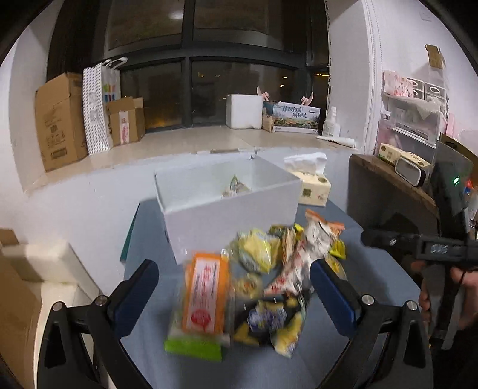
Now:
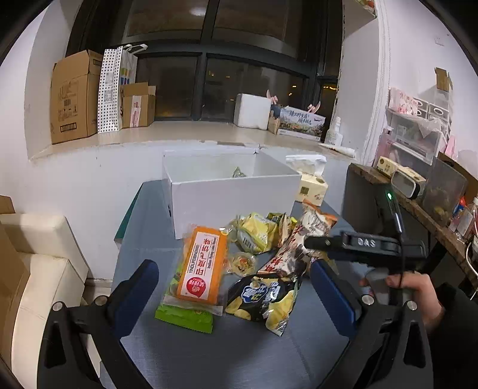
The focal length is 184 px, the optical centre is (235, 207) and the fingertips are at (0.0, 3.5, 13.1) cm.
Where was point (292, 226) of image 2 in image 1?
[296, 239]
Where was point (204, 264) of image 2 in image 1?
[207, 294]
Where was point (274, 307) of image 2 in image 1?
[282, 332]
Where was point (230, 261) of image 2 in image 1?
[234, 285]
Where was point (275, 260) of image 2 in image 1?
[281, 279]
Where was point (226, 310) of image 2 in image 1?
[234, 338]
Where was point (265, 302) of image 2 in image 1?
[272, 329]
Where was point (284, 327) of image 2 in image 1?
[294, 350]
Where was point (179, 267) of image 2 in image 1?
[183, 299]
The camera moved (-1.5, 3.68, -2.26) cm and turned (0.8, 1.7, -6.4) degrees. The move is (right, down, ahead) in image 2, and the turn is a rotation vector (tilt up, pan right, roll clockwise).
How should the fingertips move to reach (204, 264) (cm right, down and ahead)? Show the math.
Same point in image 1: (207, 294)
Lens distortion: too large to triangulate
Depth ≈ 25.0 cm
Right of the camera ≈ -4.4 cm
Down from the camera ≈ 8.1 cm
Offset = (right, down, depth) - fingertips = (-4.4, 8.1, 25.0) - (0.0, 3.5, 13.1) = (-4.4, 4.6, 11.9) cm
If I closed now, would that point be between the fingertips? no
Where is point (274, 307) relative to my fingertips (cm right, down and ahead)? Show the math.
Same point in image 1: (282, 332)
Lens distortion: too large to triangulate
Depth ≈ 20.7 cm
Right of the camera ≈ 5.0 cm
Down from the camera ≈ 12.7 cm
Offset = (right, down, depth) - fingertips = (5.0, 12.7, 20.7) - (0.0, 3.5, 13.1) = (5.0, 9.2, 7.6) cm
If I closed now, would that point be between the fingertips? no
